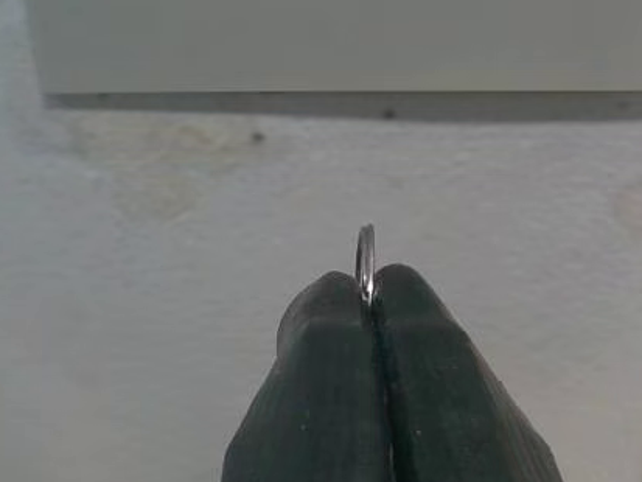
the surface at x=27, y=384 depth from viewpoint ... 353 mm.
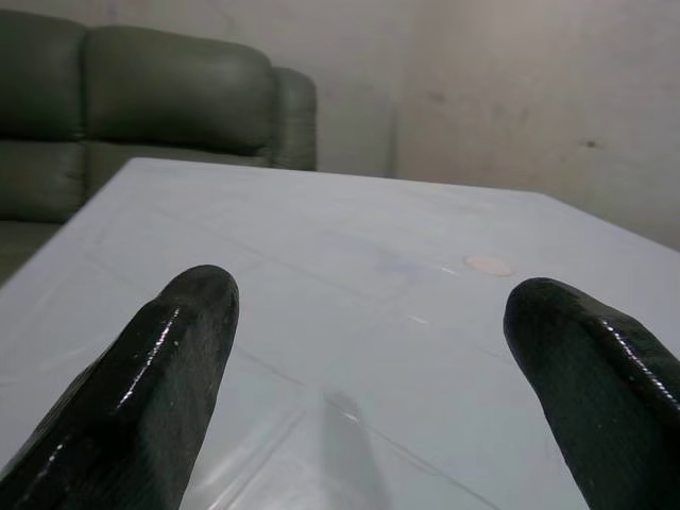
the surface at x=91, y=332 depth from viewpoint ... 231 mm.
